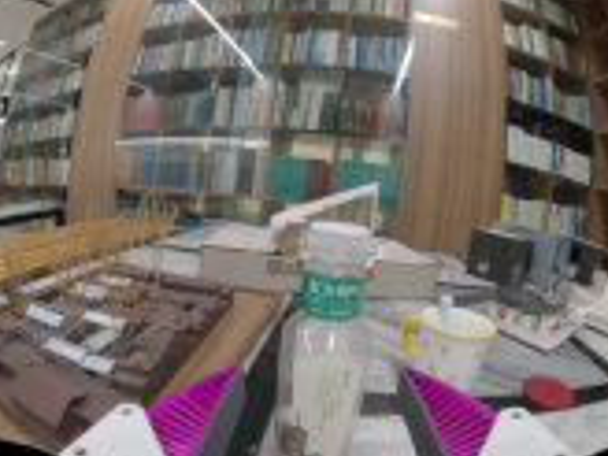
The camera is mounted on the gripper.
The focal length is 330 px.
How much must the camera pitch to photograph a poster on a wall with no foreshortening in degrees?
8 deg.
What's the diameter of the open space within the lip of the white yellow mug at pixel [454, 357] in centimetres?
8.6 cm.
